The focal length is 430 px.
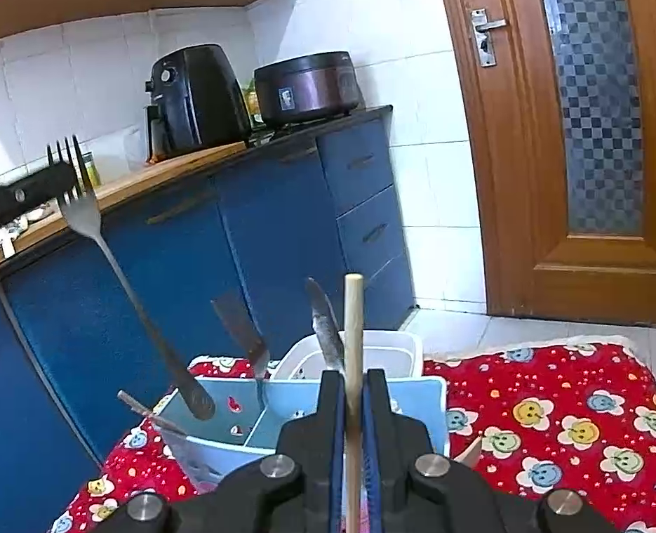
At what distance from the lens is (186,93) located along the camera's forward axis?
3.182 ft

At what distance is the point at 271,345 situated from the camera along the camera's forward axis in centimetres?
101.5

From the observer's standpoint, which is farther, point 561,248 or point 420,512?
point 561,248

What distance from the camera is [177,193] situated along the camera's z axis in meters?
0.774

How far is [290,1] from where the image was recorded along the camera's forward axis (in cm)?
138.3

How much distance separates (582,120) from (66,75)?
1.495m

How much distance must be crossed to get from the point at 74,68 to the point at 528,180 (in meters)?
1.408

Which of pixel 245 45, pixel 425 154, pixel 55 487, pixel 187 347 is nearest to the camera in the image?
pixel 55 487

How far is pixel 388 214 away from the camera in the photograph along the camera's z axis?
4.769 feet

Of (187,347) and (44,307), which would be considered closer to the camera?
(44,307)

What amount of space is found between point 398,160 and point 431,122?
19.0 centimetres

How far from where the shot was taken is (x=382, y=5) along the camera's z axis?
1.223 meters

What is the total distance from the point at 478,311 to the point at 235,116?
1096mm

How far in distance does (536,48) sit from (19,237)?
1.305 meters

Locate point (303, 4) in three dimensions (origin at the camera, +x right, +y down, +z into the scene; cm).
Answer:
(-10.0, -95.5, 136.2)

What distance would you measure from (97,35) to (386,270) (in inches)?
48.50

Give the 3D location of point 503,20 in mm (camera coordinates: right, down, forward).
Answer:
(500, -722, 1029)

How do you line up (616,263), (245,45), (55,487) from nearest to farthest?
(55,487)
(616,263)
(245,45)

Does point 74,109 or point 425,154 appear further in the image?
point 425,154

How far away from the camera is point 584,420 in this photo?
0.324 metres

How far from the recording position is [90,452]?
633 mm

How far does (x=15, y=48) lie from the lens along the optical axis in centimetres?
83.1

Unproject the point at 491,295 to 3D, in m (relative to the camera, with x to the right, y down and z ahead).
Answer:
(0.585, 0.103, 1.465)
